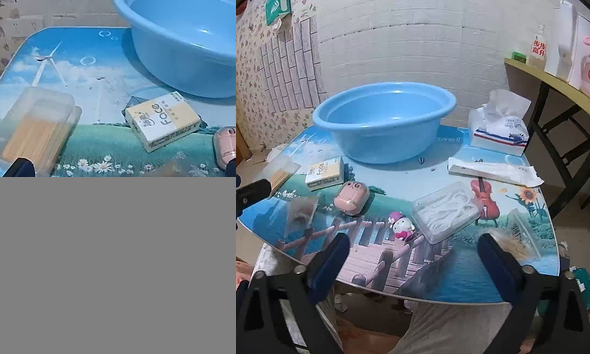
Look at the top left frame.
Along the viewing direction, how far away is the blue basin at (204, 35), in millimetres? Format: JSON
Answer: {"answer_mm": 373}
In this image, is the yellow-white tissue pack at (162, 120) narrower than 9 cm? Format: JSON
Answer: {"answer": true}
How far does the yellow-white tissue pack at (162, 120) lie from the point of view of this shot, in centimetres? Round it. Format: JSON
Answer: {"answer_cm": 22}
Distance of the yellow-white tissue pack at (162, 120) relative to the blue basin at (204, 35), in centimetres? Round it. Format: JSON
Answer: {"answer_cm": 22}
